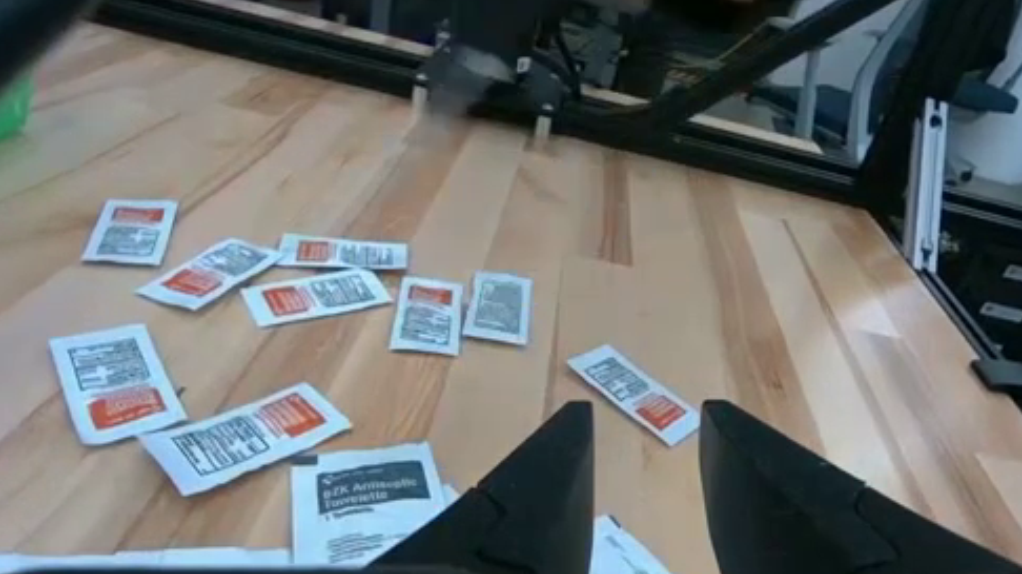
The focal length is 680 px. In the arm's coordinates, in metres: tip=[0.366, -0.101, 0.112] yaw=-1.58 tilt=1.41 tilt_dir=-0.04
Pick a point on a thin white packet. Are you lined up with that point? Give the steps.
Thin white packet: pixel (125, 404)
Spot straight below the gripper: below the picture
Gap right in the picture: about -0.158 m
Gap up in the picture: about 0.109 m
Picture right, in the arm's axes = (cos(yaw), sin(yaw)) = (cos(-1.58), sin(-1.58)) = (-0.009, -1.000)
Picture up, in the arm's axes = (-sin(yaw), cos(yaw)) = (1.000, -0.009)
Move = gap right * picture right + gap up * picture up = -0.158 * (-0.009, -1.000) + 0.109 * (1.000, -0.009) = (0.110, 0.157) m
Target = tip + move = (0.366, -0.101) + (0.110, 0.157) = (0.476, 0.056) m
Length of the move = sqrt(0.110^2 + 0.157^2) = 0.192 m
Lined up (within 0.02 m)? 0.192 >= 0.02, so no
